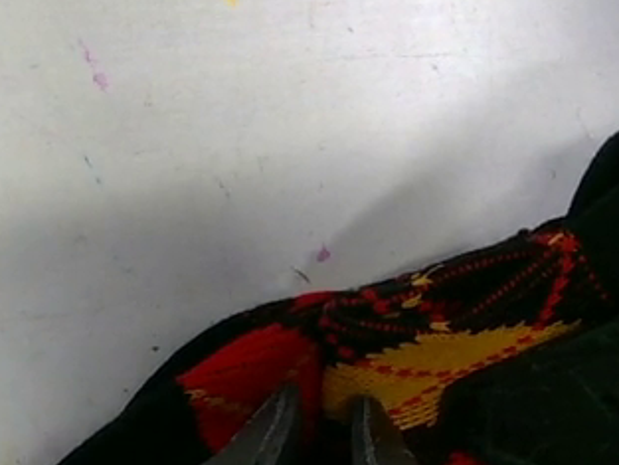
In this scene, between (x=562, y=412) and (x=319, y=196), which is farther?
(x=319, y=196)

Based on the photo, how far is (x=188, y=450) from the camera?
0.134m

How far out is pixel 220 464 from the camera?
0.338 ft

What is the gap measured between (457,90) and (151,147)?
3.02 inches

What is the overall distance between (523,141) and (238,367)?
0.099m

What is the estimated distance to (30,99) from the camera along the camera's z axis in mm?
138

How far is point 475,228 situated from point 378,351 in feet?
0.194

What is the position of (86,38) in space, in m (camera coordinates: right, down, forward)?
(-0.039, -0.034, 0.144)

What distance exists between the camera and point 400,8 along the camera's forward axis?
179 millimetres

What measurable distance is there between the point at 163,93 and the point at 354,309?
0.054 meters

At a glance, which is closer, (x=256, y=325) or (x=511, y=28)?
(x=256, y=325)

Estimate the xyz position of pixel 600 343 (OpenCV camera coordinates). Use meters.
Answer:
(0.049, 0.018, 0.126)

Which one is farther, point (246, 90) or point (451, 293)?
point (246, 90)

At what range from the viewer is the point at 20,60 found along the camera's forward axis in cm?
13.8

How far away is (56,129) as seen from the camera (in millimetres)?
140

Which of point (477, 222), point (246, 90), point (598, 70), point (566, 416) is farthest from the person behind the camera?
point (598, 70)

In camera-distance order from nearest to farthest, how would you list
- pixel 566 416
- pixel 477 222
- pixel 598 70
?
pixel 566 416 < pixel 477 222 < pixel 598 70

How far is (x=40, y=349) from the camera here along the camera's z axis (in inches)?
5.31

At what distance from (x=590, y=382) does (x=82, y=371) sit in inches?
3.51

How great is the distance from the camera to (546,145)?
7.86 inches

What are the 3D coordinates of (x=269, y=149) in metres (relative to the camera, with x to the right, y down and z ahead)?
(-0.008, -0.016, 0.160)

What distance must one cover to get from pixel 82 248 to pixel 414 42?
8.9 centimetres

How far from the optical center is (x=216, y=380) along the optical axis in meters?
0.137
